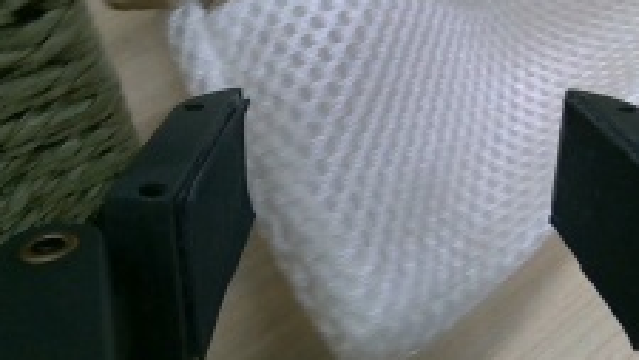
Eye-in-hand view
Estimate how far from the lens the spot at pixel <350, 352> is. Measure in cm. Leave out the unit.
13.0
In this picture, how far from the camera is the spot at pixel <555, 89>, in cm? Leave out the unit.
15.5
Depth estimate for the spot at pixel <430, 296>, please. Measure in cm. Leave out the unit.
13.5
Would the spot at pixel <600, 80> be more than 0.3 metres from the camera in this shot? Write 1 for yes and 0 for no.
0
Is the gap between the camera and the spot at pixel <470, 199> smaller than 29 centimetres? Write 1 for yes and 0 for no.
1
